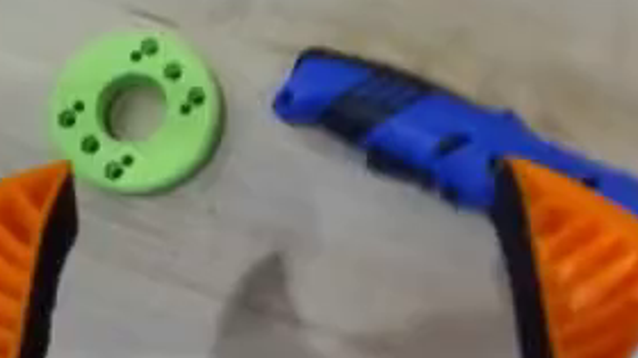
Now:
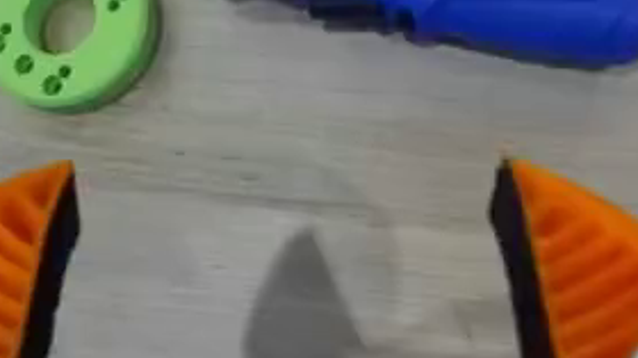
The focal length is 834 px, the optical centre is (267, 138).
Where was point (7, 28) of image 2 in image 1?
[80, 106]
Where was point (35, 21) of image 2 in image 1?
[105, 103]
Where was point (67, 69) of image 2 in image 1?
[129, 158]
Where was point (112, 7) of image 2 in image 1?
[183, 111]
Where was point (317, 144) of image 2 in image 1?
[347, 279]
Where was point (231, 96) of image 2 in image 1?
[276, 215]
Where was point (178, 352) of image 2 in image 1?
out of view
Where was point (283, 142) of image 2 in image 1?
[316, 270]
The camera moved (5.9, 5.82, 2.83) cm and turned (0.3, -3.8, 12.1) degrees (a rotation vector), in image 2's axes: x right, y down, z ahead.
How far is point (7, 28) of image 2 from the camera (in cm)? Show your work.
Match in image 1: (80, 106)
Lens distortion: small
With the camera's turn undone = (80, 106) rotated by (-0.3, 3.8, -12.1) degrees = (135, 144)
Shift in x = 135 − 7 = 128 px
Pixels from centre = 135 − 267 = -132 px
Depth = (focal length × move right − pixels from centre × move ahead) ÷ shift = (834 × 5.9 − (-132) × 2.83) ÷ 128 = (4920.6 − (-373.56)) ÷ 128 = 5294.16 ÷ 128 = 41.4 cm
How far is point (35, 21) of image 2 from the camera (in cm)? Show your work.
Match in image 1: (105, 103)
Lens distortion: small
With the camera's turn undone = (105, 103) rotated by (-0.3, 3.8, -12.1) degrees = (158, 136)
Shift in x = 158 − 35 = 123 px
Pixels from centre = 158 − 267 = -109 px
Depth = (focal length × move right − pixels from centre × move ahead) ÷ shift = (834 × 5.9 − (-109) × 2.83) ÷ 123 = (4920.6 − (-308.47)) ÷ 123 = 5229.07 ÷ 123 = 42.5 cm
